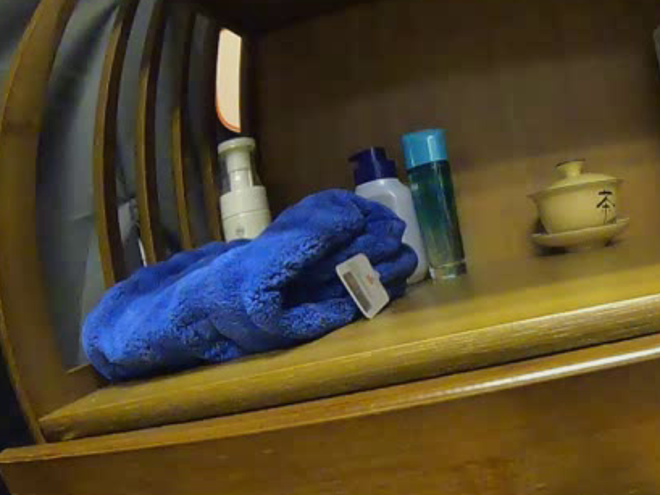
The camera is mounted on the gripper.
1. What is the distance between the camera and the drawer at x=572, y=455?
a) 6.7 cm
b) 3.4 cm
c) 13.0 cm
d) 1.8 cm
c
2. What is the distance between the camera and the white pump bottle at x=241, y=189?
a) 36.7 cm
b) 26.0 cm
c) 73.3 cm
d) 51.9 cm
d
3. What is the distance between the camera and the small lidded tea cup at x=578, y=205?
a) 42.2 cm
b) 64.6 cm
a
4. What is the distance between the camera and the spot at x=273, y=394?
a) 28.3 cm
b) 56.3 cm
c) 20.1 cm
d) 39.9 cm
c
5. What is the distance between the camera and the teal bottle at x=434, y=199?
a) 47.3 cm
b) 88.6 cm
a
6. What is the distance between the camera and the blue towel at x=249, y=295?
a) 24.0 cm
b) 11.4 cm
a
